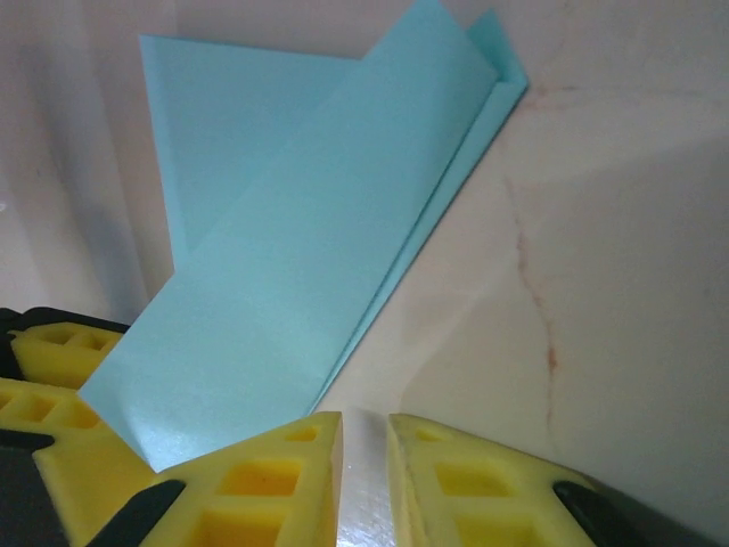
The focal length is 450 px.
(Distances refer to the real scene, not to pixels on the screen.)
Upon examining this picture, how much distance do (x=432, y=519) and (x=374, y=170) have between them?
5.1 cm

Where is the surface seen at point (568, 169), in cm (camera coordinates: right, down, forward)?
(2.5, -1.2, 5.3)

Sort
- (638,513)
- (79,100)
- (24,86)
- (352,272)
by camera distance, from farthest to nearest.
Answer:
(24,86) > (79,100) > (352,272) > (638,513)

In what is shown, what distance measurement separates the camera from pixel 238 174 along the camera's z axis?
10.0 centimetres

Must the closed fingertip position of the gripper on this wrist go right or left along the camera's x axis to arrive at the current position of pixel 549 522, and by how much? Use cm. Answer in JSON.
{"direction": "right", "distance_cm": 2.2}

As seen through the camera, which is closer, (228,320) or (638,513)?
(638,513)

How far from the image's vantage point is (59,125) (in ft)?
0.567

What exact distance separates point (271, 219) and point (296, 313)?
2.1cm

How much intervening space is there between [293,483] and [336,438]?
0.013m

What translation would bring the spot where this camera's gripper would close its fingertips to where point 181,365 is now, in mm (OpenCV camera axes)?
(-46, -11, 17)

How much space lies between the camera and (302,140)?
0.079 meters

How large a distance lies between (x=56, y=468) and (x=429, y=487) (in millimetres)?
99

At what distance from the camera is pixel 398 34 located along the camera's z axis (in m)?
0.062

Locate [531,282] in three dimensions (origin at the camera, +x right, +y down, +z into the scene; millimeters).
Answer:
(23, 1, 61)

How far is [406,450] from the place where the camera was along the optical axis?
73 mm

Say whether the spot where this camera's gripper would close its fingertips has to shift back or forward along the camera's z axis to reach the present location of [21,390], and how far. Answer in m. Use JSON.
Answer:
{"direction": "forward", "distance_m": 0.030}

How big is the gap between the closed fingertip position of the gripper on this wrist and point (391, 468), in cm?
0.8

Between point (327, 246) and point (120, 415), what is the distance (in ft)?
0.261

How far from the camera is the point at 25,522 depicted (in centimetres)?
11.3

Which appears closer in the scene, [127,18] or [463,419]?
[463,419]

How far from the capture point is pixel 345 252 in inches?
3.23

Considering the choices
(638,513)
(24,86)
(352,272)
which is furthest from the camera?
(24,86)

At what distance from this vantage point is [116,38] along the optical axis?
4.67 inches

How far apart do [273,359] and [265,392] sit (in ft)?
0.034

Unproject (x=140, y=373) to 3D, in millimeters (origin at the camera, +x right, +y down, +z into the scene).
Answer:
(-57, 26, 114)

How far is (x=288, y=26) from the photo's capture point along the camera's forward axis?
0.250ft

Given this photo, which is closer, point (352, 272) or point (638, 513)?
point (638, 513)
